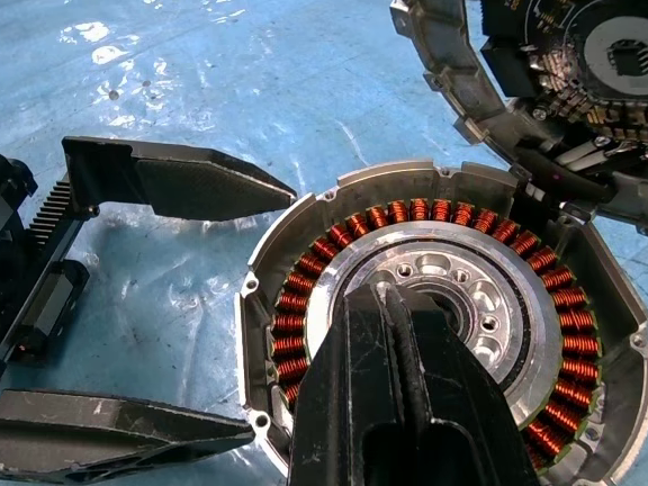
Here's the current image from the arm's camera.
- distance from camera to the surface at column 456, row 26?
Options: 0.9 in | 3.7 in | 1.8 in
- 3.7 in
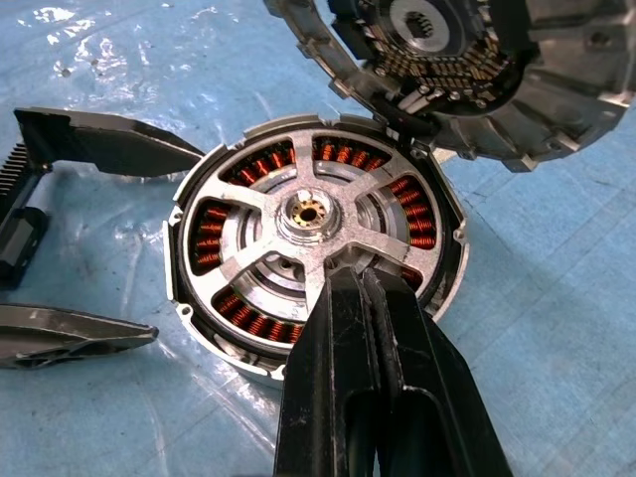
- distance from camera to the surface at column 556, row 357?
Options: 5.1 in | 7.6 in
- 5.1 in
